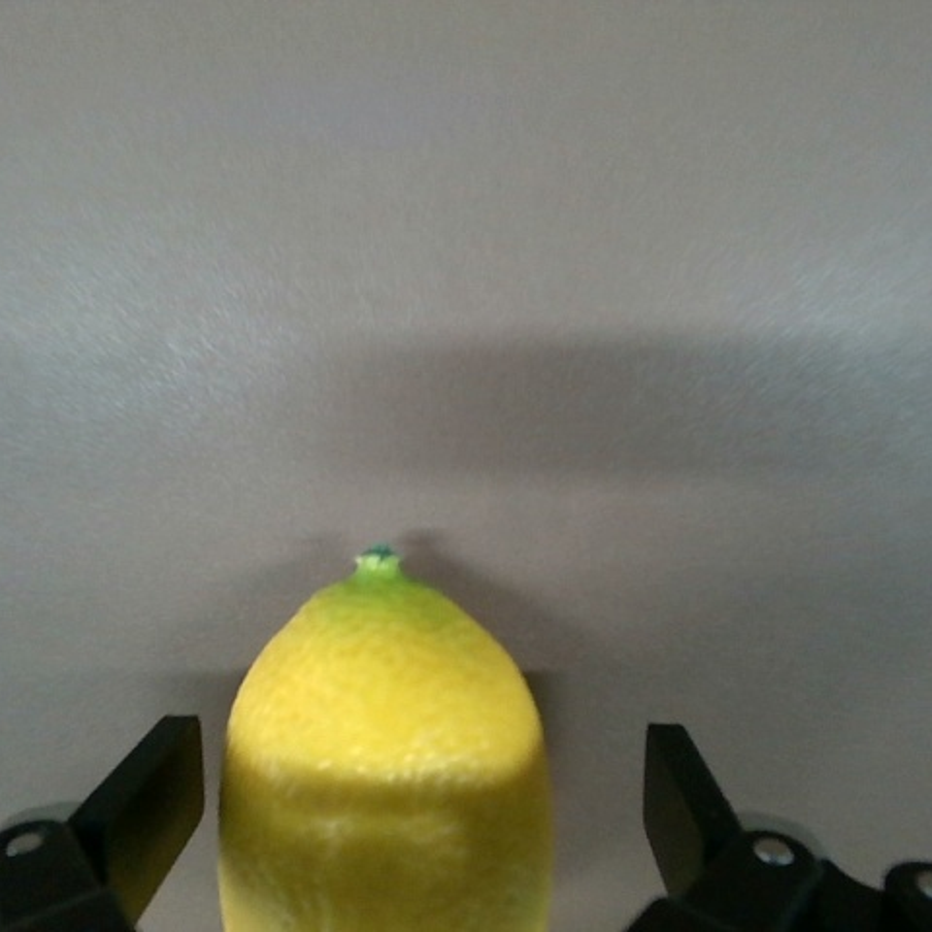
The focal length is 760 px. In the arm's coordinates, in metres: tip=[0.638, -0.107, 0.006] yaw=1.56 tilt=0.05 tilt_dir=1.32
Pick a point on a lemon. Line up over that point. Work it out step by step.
Lemon: pixel (385, 746)
Going straight down, the gripper lands at: (424, 758)
Gap right in the image ≈ -0.005 m
Gap up in the image ≈ 0.023 m
Image right, in the arm's axes = (cos(yaw), sin(yaw)) = (cos(1.56), sin(1.56)) = (0.011, 1.000)
Image up, in the arm's axes = (-sin(yaw), cos(yaw)) = (-1.000, 0.011)
Move = gap right * image right + gap up * image up = -0.005 * (0.011, 1.000) + 0.023 * (-1.000, 0.011) = (-0.023, -0.005) m
Goal = tip + move = (0.638, -0.107) + (-0.023, -0.005) = (0.615, -0.112) m
Length of the move = sqrt((-0.023)^2 + (-0.005)^2) = 0.024 m
Lined up already (within 0.02 m)? 0.024 >= 0.02, so no
